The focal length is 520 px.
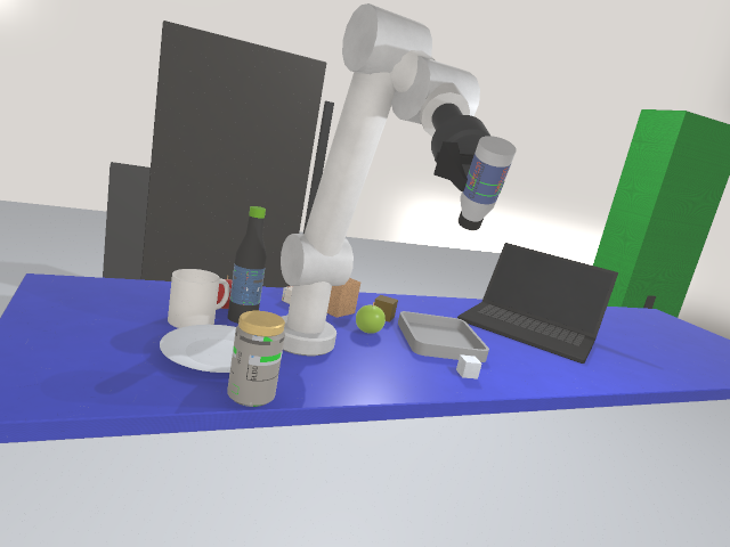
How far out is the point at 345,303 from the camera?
1.18m

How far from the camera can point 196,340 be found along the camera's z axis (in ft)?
3.00

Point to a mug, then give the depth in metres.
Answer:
(195, 298), 0.947 metres

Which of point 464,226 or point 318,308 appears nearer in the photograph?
point 464,226

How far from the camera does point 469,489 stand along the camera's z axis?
1.84 metres

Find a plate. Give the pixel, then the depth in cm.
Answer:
(201, 347), 89.4 cm

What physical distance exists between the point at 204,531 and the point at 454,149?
1.30 meters

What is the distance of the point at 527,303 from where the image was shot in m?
1.46

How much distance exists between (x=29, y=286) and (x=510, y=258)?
3.911 feet

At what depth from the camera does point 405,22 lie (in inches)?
29.94

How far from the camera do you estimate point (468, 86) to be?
78.5 centimetres

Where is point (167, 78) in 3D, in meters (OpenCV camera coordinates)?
(-0.787, -0.778, 2.068)

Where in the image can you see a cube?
(469, 366)

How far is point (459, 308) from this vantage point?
56.45 inches

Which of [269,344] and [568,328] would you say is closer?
[269,344]

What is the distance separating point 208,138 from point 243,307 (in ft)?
4.59

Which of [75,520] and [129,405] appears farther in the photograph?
[75,520]

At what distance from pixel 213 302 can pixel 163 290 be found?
22.0 cm

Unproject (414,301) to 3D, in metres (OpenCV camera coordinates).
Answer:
(0.135, 0.076, 1.416)

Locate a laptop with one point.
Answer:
(544,302)

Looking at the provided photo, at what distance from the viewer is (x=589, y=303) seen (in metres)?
1.40
